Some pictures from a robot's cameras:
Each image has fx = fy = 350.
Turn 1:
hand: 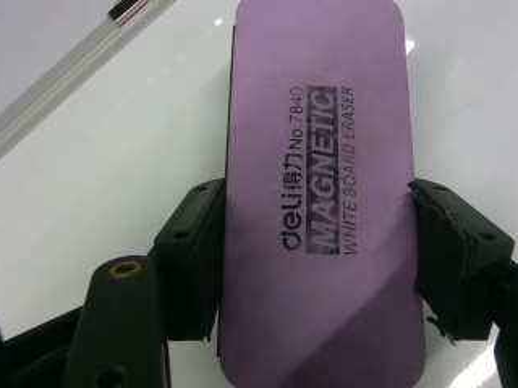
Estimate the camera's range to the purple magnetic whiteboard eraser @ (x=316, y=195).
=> 0.080 meters.
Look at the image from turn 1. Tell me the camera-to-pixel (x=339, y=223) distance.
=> 0.079 meters.
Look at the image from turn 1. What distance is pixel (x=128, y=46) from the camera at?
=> 0.156 meters.
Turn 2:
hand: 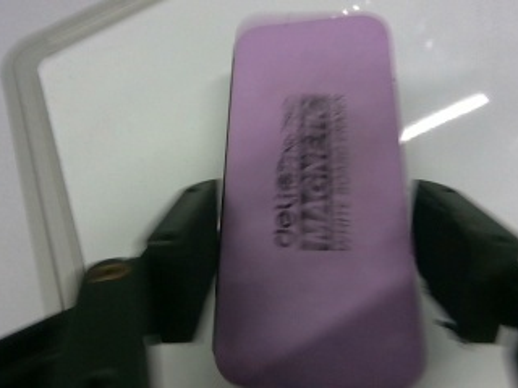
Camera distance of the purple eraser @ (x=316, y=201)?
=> 0.081 meters.
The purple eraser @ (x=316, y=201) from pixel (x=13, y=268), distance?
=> 0.139 meters.
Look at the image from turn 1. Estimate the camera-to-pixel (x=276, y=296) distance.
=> 0.076 meters.
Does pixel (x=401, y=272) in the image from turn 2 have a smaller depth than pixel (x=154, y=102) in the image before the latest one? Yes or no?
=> Yes.
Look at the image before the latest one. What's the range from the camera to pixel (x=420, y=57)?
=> 0.125 meters.
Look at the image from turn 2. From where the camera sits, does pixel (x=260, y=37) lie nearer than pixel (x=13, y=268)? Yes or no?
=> Yes.
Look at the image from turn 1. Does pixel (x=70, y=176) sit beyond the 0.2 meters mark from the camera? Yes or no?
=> No.
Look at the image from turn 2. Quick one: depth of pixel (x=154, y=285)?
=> 0.069 meters.
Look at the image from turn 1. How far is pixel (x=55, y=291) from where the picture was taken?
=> 0.136 meters.
